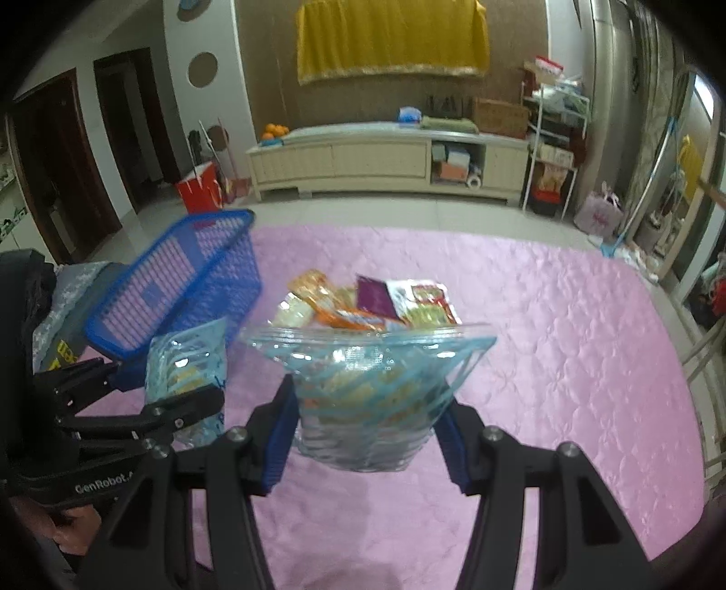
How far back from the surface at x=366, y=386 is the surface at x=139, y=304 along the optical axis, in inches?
8.8
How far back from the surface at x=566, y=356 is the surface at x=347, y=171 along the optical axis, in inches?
47.4
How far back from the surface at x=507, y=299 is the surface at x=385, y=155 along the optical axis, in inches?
40.2
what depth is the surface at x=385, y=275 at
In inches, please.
16.6
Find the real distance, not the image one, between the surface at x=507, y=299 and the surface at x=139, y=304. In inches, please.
21.5
